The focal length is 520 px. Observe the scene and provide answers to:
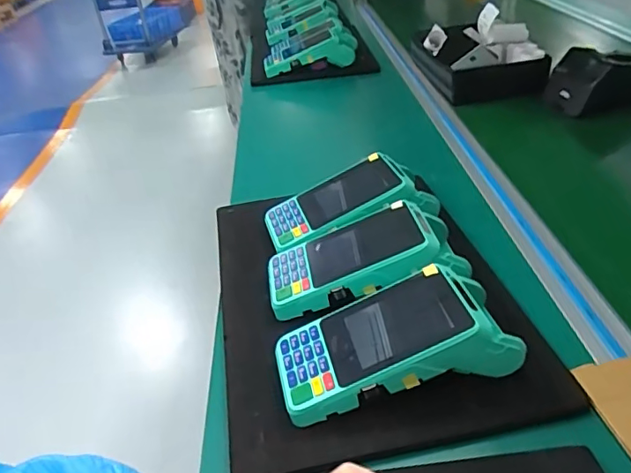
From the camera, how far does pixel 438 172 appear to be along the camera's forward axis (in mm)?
679

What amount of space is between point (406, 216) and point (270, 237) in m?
0.15

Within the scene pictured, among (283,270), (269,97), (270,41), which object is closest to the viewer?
(283,270)

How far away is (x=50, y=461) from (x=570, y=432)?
1.063 feet

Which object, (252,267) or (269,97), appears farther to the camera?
(269,97)

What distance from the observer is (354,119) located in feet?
3.45

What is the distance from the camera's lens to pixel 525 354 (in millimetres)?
375

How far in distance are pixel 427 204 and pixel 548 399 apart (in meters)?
0.23

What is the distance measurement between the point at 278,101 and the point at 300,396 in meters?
0.81

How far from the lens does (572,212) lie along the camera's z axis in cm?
85.5

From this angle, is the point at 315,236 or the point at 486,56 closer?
the point at 315,236

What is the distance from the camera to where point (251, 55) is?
117.3cm

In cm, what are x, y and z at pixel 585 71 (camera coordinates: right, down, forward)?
(41.0, -25.0, 78.4)

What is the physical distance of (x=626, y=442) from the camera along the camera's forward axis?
1.105 feet

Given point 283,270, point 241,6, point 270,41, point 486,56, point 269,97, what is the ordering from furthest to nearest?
point 241,6 > point 270,41 > point 269,97 > point 486,56 > point 283,270

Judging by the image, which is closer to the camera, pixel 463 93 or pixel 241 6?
pixel 463 93

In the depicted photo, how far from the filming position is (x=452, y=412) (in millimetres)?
362

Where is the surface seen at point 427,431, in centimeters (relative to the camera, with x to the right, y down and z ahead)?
(7.7, 13.3, 35.4)

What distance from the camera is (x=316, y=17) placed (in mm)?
1213

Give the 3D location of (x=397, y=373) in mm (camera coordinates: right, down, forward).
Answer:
(56, 93, 351)

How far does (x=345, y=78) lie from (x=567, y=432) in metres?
0.84

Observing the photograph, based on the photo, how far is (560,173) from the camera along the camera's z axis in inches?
32.48

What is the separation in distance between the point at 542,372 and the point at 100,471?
30.1cm
